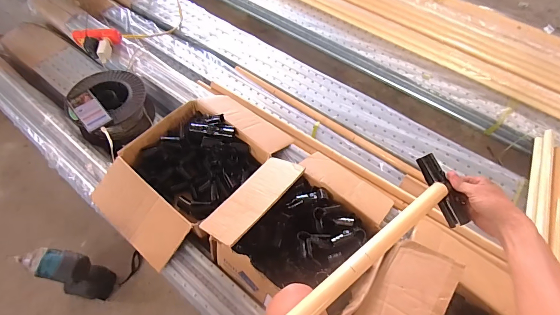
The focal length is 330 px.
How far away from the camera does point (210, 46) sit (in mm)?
1329

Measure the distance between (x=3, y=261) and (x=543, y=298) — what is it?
1.239 m

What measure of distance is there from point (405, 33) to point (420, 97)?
298mm

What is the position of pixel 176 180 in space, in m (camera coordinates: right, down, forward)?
(-0.296, 0.066, 0.924)

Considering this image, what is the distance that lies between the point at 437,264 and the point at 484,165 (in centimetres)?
50.8

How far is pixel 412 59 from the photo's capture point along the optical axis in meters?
1.299

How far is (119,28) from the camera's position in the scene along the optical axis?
4.509ft

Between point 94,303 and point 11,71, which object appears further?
point 11,71

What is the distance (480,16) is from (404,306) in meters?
1.481

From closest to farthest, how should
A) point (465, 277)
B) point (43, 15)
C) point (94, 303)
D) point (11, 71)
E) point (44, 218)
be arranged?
point (465, 277) → point (94, 303) → point (44, 218) → point (11, 71) → point (43, 15)

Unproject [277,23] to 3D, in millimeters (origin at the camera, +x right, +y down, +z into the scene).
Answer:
(-11, -612, 1485)

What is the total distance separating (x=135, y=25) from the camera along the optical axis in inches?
54.44

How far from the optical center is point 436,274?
70.2 centimetres

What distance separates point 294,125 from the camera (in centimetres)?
112.2

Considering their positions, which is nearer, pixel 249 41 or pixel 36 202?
pixel 36 202

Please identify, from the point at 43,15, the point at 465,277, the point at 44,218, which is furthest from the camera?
the point at 43,15

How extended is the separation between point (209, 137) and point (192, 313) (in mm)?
469

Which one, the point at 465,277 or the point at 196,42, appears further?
the point at 196,42

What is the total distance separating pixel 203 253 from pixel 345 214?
36.7 cm

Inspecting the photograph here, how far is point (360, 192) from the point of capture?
0.866 meters

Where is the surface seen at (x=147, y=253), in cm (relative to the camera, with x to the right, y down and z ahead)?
(-32.4, 23.6, 79.7)

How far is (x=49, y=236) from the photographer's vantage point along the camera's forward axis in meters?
0.996

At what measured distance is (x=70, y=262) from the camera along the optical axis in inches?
27.44
